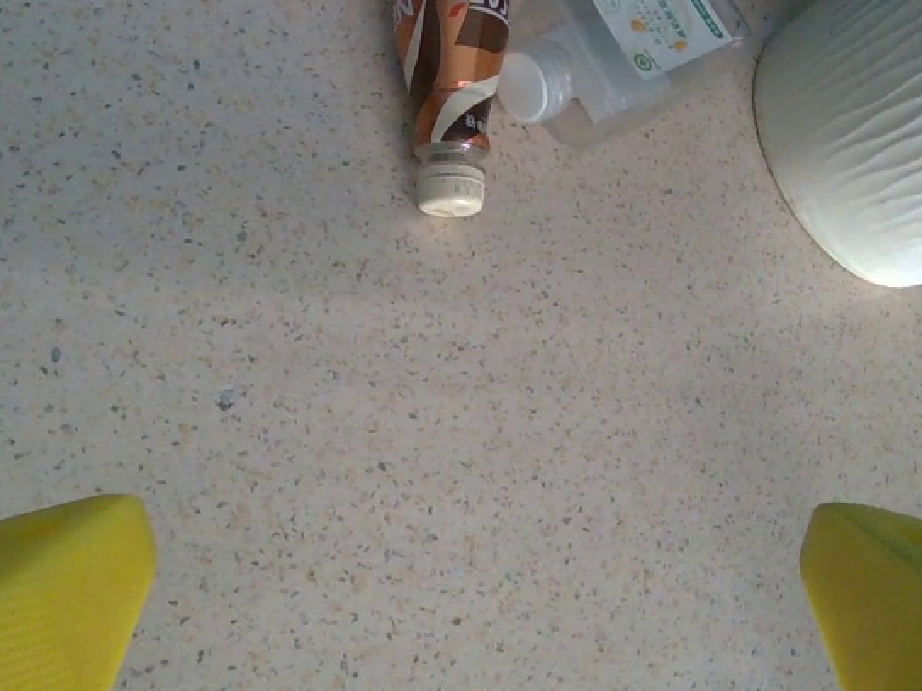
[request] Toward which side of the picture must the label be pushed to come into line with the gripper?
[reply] Left
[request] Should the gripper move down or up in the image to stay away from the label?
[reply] Down
